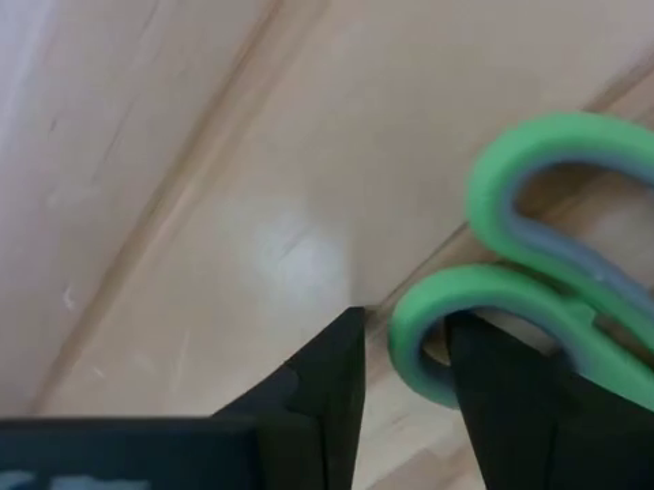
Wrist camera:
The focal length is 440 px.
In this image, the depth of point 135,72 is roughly 8.3 centimeters.
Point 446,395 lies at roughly 10.6 centimeters from the camera.
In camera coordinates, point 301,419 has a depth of 5.5 centimeters.
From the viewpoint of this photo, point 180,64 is 8.1 centimeters away.
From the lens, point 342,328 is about 9.1 centimeters away.
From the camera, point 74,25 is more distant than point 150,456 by 4.4 centimeters.
